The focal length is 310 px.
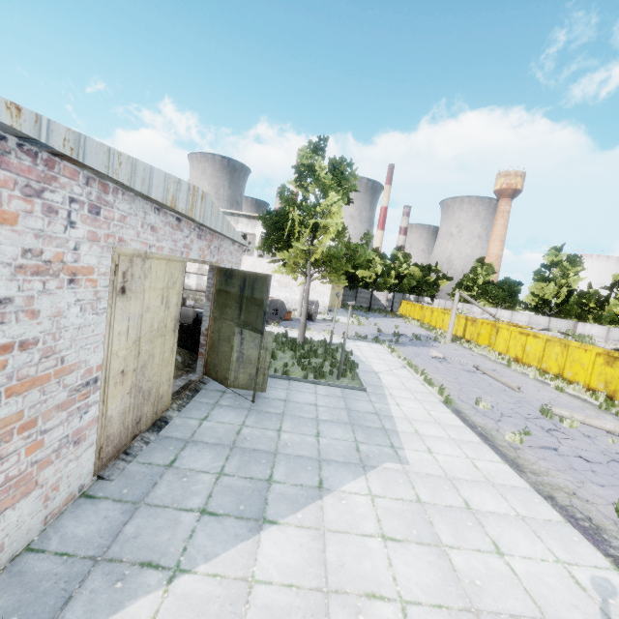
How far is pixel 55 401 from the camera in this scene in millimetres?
4227

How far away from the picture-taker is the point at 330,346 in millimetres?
18938

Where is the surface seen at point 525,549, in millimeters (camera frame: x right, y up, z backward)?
(3708, -4122, -5309)

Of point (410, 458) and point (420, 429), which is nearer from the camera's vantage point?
point (410, 458)

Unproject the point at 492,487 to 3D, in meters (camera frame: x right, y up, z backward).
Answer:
(4.12, -4.02, -6.96)

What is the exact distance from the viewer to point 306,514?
5367 mm

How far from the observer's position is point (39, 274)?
3.67 m

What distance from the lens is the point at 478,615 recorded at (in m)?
4.07

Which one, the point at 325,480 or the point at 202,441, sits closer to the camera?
the point at 325,480

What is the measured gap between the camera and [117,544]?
4305mm

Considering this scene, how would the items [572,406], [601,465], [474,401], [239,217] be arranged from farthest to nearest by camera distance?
[239,217], [572,406], [474,401], [601,465]

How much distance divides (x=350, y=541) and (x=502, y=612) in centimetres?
212

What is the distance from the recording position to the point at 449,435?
9289 millimetres

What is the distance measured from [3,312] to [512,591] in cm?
751

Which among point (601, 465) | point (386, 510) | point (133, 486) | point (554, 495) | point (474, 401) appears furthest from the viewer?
point (474, 401)

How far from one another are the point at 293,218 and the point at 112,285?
11.9 m

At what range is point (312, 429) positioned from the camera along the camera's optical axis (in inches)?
330

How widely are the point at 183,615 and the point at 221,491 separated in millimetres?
2046

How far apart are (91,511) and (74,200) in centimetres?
460

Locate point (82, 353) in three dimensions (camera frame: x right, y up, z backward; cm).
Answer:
(-338, -66, -461)

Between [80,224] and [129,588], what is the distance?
15.3 feet

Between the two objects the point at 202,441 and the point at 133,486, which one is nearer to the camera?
the point at 133,486

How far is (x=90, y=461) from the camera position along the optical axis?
17.0ft
